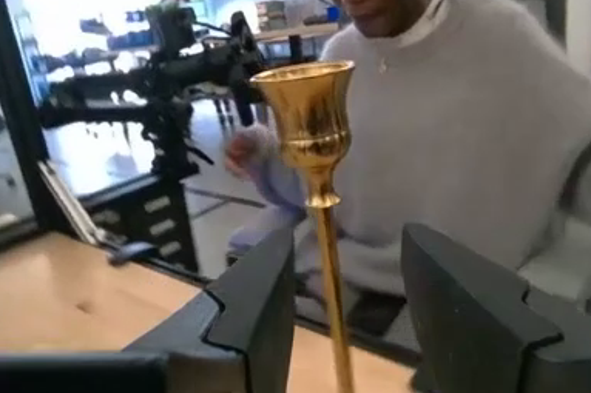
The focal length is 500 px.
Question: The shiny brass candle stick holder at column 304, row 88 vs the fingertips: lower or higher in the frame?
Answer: In the frame, the shiny brass candle stick holder at column 304, row 88 appears higher than the fingertips.

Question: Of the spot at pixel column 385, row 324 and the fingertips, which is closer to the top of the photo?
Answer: The fingertips are nearer the top of the photo than the spot at pixel column 385, row 324.

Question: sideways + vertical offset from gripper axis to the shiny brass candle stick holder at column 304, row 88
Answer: Shift 8 mm to the left and 24 mm up.

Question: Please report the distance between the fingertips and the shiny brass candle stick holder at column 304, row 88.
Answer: The gap is 52 mm.

